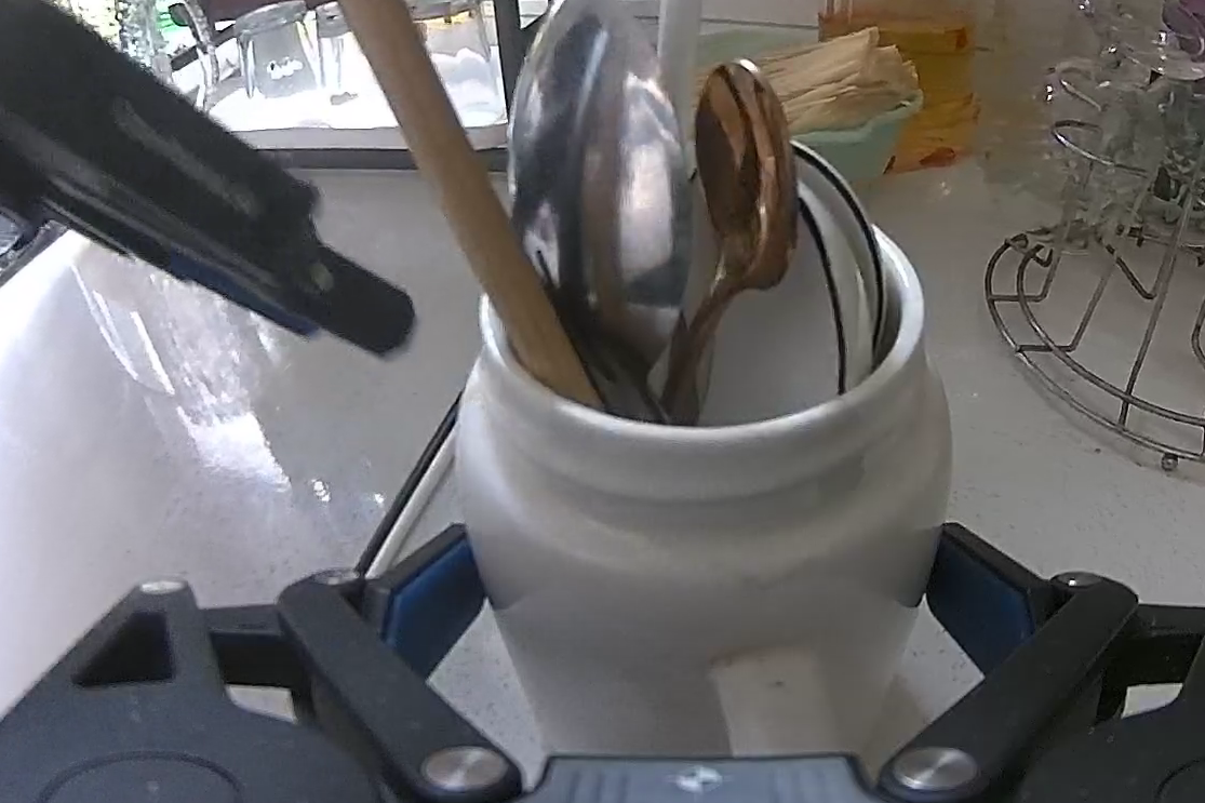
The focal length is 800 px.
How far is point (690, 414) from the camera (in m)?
0.103
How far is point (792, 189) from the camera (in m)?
0.096
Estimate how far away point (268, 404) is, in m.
0.280
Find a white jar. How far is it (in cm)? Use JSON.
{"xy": [692, 592], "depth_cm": 8.9}
